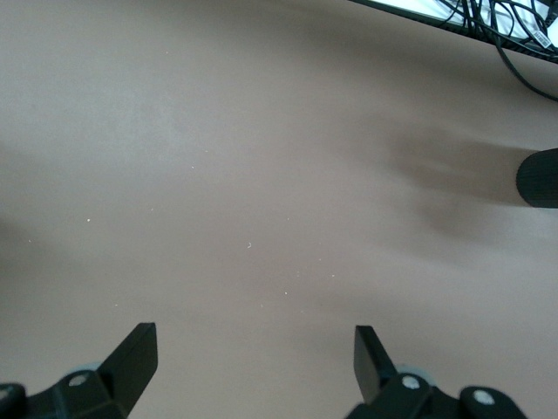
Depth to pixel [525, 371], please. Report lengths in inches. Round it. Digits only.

23

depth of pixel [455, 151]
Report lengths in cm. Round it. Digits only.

56

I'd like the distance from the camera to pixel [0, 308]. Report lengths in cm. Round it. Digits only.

55

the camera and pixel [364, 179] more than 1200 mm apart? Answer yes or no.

No.

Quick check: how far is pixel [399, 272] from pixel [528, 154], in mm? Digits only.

292

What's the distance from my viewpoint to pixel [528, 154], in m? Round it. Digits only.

0.56

